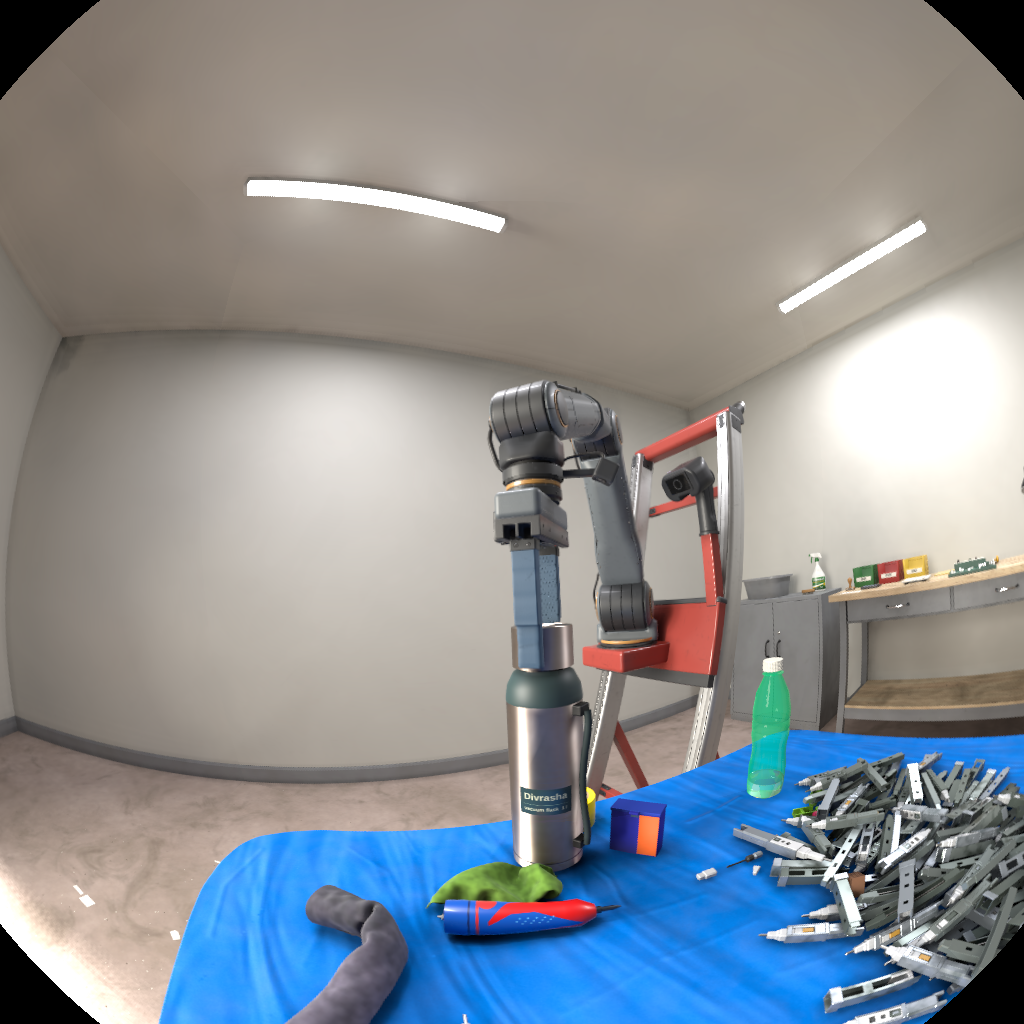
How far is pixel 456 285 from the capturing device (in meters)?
1.914

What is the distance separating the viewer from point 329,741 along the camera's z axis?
5.719 feet

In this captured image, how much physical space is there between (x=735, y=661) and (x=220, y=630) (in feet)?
10.761

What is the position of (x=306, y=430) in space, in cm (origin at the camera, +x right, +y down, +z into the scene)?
(-118.9, -47.2, 205.0)

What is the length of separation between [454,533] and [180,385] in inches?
78.46

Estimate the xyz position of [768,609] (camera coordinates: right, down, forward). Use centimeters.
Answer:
(172.3, 65.5, 222.1)

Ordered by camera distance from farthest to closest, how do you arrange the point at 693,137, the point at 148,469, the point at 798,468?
1. the point at 798,468
2. the point at 148,469
3. the point at 693,137

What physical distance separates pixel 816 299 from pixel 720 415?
75.80 inches

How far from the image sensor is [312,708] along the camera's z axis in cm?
175.3

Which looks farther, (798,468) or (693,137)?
(798,468)

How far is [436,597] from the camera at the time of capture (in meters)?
2.181

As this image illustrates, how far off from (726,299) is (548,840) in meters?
2.641

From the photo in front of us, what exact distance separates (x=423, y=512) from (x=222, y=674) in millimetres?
1493

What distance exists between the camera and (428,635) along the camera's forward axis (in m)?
2.114

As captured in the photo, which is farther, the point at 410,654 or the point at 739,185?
the point at 410,654

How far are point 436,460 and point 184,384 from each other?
172.0cm

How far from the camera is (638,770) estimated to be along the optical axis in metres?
1.051

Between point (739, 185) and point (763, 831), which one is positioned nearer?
point (763, 831)

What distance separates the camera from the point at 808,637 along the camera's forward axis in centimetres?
190.9

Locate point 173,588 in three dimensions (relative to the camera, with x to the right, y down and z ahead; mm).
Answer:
(-1818, 411, 1553)

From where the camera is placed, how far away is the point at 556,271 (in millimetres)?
1834

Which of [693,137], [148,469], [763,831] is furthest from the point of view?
[148,469]

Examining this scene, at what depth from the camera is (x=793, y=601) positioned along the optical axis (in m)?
2.051
